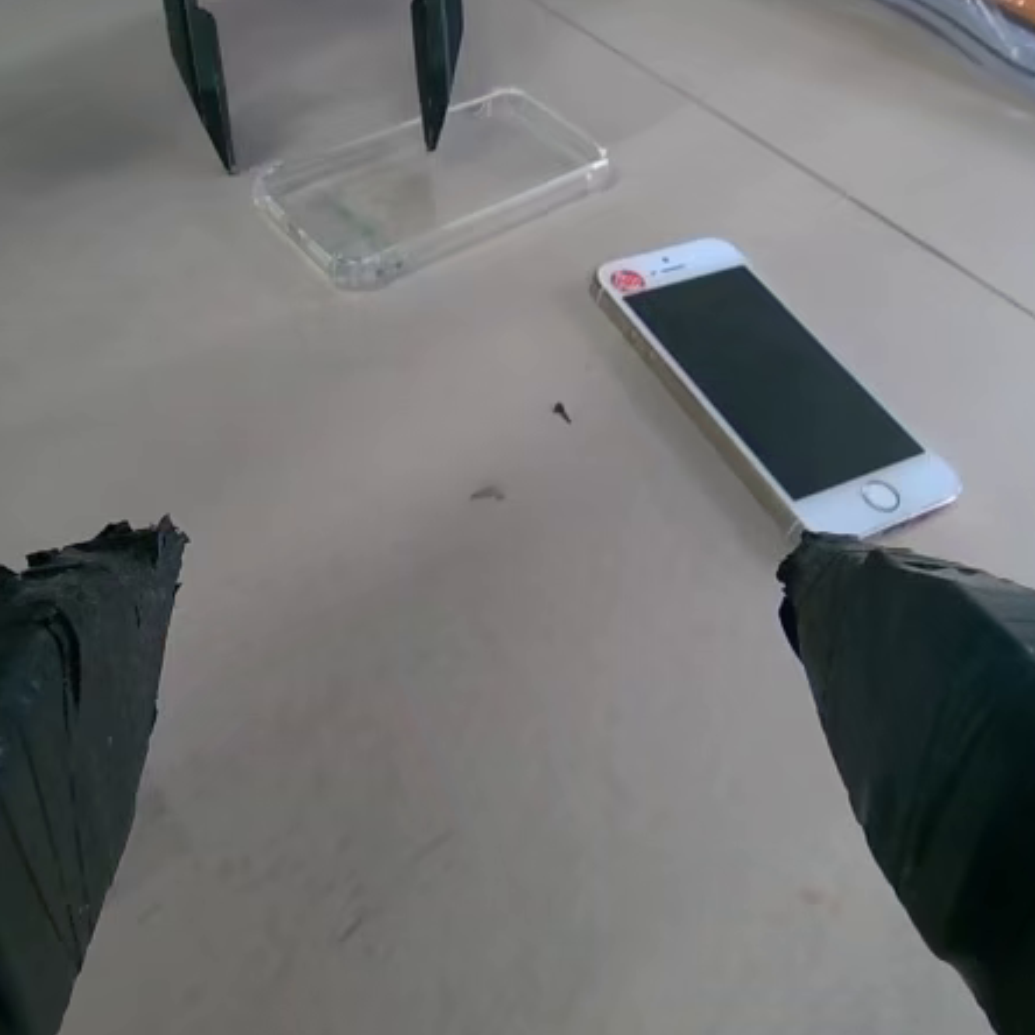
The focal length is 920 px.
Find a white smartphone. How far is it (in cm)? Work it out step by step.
Pixel: (789, 418)
Edges: (629, 256), (896, 526)
Span in pixels = √((896 − 629)² + (526 − 256)²) = 380 px
Physical span ≈ 12.2 cm
Distance from the camera = focal length × physical span / span in pixels = 920 × 12.2 / 380 = 29.5 cm
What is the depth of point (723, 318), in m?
0.294
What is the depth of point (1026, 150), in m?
0.388
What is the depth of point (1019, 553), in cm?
24.8
